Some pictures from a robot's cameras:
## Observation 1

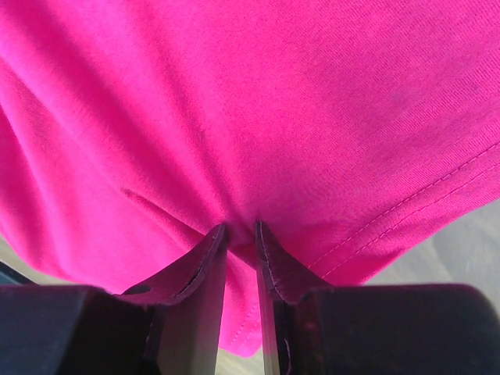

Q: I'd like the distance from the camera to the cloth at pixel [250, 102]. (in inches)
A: 4.4 inches.
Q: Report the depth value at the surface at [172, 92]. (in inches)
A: 4.6 inches.
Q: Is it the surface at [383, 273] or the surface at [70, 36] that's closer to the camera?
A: The surface at [70, 36].
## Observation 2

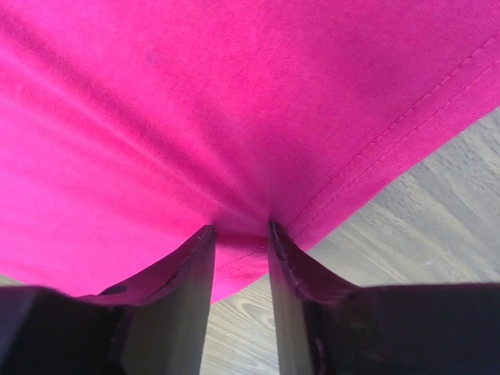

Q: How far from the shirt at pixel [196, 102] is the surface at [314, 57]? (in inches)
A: 1.7 inches.
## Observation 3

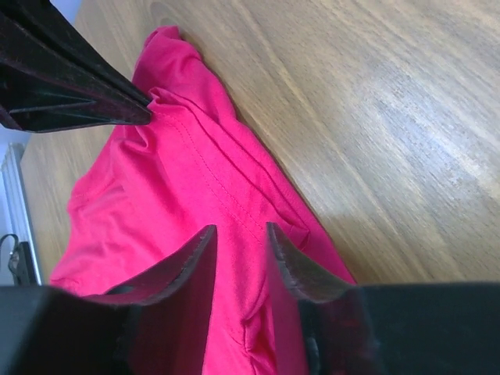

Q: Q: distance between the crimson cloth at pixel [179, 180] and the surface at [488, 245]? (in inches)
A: 6.7 inches.
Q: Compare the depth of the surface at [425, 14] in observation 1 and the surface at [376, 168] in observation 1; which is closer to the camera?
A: The surface at [425, 14] in observation 1.
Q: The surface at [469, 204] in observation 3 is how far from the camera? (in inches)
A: 4.8 inches.
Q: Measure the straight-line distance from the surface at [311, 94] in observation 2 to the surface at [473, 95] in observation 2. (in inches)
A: 2.0 inches.
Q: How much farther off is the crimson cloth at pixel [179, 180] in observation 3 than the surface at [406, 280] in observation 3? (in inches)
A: 2.9 inches.
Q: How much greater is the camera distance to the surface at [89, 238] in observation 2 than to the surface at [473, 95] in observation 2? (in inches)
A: 3.2 inches.
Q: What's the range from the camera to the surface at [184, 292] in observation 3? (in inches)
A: 3.0 inches.
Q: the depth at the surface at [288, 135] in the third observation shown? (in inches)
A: 7.0 inches.
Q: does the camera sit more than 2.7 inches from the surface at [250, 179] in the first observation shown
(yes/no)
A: Yes.
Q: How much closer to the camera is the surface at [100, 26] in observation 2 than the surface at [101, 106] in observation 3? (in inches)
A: 3.9 inches.
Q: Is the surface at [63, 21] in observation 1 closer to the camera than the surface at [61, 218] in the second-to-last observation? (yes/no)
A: Yes.
